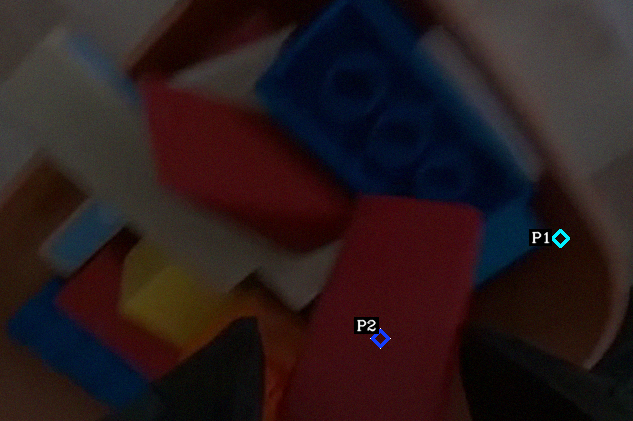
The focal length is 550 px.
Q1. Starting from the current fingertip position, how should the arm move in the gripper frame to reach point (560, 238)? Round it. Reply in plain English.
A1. 6 centimetres to the right, 0 centimetres up and 5 centimetres forward in the hand's frame.

